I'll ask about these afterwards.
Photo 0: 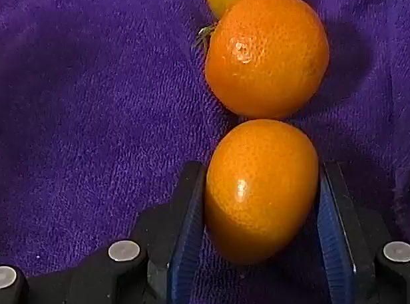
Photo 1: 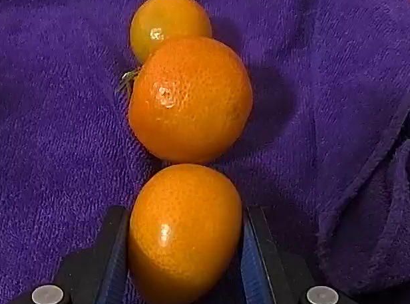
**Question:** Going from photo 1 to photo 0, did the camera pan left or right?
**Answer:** left

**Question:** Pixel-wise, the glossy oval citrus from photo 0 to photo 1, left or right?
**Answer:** left

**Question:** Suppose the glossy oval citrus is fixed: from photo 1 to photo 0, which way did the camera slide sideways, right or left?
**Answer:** left

